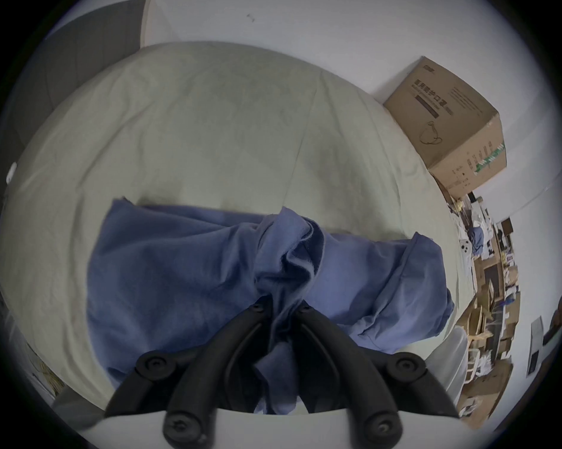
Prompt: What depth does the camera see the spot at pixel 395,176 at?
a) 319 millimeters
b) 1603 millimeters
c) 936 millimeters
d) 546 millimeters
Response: a

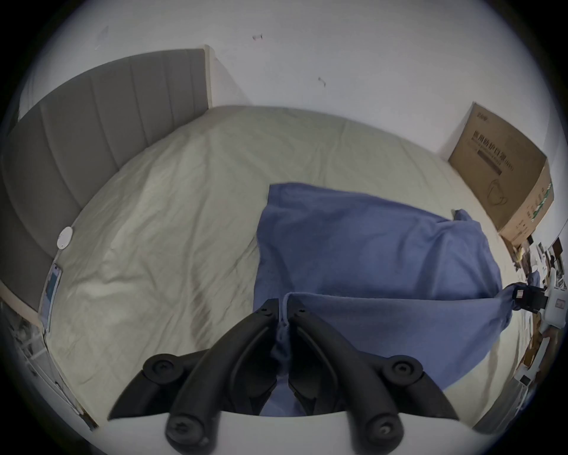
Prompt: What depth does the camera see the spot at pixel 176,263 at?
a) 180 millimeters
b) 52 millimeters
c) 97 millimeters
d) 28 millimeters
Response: a

